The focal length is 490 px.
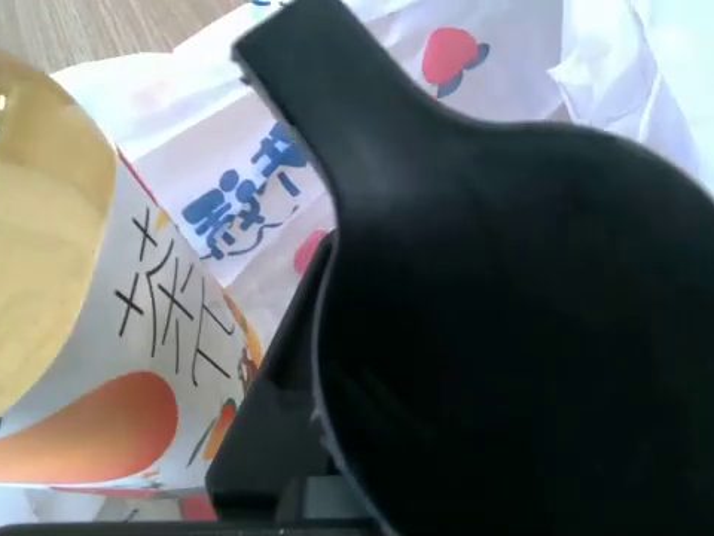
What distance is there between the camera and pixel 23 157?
0.07 meters

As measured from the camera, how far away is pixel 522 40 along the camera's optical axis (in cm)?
19.9

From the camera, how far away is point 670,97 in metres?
0.17

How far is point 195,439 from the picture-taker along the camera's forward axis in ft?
0.39

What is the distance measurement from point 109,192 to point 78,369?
2.8 centimetres

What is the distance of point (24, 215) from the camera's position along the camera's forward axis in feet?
0.22

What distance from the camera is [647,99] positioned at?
17.8 cm

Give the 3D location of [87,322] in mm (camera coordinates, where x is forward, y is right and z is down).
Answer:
(75, -40, 8)

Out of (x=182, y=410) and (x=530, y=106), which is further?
(x=530, y=106)

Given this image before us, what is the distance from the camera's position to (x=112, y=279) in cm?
8.0

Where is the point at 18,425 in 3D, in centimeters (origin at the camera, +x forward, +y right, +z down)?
(7.2, -4.8, 2.2)

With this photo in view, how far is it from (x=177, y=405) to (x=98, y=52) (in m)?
0.30

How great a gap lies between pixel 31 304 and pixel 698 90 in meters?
0.20

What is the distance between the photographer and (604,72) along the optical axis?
0.622 ft

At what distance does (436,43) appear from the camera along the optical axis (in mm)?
191

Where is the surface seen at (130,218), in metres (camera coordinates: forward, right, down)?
(0.086, -0.039, -0.009)

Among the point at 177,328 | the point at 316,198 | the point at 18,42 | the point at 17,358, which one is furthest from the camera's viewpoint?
the point at 18,42

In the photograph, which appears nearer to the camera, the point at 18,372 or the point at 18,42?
the point at 18,372

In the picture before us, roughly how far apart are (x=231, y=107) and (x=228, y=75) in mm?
11

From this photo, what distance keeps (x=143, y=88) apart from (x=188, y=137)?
2.0 centimetres

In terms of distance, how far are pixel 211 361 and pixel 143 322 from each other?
0.03 meters

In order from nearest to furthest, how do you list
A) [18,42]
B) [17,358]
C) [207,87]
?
[17,358] < [207,87] < [18,42]

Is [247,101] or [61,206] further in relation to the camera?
[247,101]
